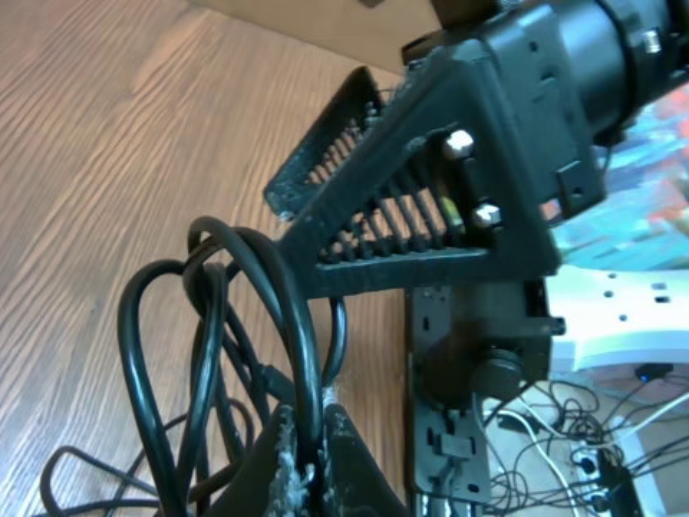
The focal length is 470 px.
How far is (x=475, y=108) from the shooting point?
11.7 centimetres

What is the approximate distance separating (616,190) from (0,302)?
102.7cm

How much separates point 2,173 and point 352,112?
40.3cm

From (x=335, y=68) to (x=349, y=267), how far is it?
67.2cm

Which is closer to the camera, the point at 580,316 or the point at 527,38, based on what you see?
the point at 527,38

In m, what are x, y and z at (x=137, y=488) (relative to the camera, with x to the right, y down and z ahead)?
(-0.150, 0.167, 0.328)

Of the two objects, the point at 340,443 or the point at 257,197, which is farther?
the point at 257,197

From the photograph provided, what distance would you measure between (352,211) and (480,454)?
1.148 ft

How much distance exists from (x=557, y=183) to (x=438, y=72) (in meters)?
0.05

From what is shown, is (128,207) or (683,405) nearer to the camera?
(128,207)

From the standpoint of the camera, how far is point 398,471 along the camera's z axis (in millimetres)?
401

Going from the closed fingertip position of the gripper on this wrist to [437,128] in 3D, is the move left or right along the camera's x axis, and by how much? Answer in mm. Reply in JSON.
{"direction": "right", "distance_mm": 30}

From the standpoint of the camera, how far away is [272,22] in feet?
2.40

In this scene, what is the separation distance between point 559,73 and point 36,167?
0.49 metres

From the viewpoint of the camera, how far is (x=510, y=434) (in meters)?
1.38

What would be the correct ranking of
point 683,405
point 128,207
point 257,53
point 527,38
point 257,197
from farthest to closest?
point 683,405 > point 257,53 > point 257,197 > point 128,207 > point 527,38

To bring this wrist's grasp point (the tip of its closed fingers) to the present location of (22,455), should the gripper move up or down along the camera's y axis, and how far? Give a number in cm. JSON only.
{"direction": "down", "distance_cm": 10.6}

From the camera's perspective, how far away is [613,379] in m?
1.51

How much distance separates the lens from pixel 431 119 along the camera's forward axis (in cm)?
11.8

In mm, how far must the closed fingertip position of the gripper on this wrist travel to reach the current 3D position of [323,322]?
367

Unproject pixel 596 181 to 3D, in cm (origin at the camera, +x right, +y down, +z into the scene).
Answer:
(7.5, -2.3, 14.3)

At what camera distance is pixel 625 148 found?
2.894ft

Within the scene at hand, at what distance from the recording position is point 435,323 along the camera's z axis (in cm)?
47.7

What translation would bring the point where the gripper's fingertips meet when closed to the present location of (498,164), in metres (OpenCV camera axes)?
(0.046, -0.058, 0.028)

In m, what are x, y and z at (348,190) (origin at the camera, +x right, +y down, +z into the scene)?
(0.001, -0.019, 0.128)

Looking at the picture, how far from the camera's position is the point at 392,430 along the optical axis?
1.384ft

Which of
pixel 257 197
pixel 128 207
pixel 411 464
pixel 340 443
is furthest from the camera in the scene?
pixel 257 197
